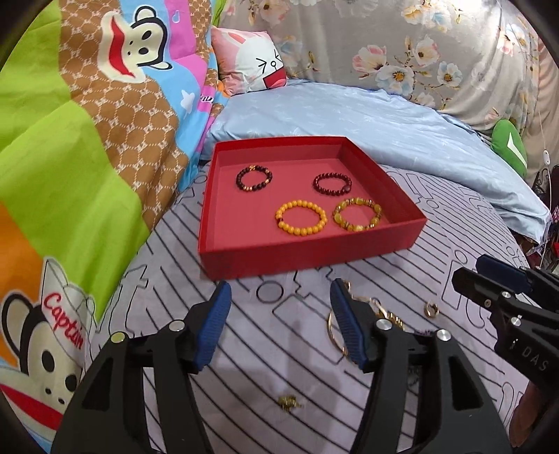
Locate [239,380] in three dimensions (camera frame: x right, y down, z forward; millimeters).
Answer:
(-31, 121, 137)

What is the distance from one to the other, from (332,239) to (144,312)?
194mm

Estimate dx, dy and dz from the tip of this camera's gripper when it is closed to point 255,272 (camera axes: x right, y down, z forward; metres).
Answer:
(-0.022, 0.009, 0.072)

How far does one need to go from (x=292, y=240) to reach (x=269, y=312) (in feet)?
0.224

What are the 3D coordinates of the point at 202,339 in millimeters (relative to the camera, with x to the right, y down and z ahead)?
(-30, 44, 72)

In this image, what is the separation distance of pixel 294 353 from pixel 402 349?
11.9cm

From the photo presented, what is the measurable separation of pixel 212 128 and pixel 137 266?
0.339 m

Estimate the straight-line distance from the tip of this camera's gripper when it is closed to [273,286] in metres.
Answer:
0.075

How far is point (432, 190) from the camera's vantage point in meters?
0.334

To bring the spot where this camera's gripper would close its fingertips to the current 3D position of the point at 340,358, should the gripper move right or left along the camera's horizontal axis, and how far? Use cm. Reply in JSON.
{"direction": "right", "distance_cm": 5.2}

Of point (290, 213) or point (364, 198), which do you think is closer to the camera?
point (290, 213)

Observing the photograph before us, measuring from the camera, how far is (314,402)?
0.124 metres

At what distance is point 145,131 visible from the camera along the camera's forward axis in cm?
24.5

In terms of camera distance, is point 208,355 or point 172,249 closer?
point 208,355

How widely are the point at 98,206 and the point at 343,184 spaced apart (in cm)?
34.9

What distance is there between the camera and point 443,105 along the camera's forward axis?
81.3 centimetres

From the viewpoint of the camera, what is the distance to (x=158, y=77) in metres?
0.255

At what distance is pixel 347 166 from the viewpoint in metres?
0.369

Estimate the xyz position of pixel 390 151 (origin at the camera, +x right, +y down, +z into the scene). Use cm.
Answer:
(23.0, -15.6, 38.0)

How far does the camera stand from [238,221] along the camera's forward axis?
0.871ft

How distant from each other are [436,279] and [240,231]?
0.245 m

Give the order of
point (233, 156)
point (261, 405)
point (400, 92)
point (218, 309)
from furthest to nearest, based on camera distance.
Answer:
1. point (400, 92)
2. point (233, 156)
3. point (261, 405)
4. point (218, 309)

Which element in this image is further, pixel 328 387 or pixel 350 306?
pixel 328 387

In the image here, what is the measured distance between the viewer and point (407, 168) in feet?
1.252

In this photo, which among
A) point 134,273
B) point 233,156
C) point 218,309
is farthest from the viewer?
point 233,156

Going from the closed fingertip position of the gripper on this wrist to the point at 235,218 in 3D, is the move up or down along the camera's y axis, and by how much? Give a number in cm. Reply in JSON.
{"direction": "up", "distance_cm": 4.6}

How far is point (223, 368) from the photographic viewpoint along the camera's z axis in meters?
0.143
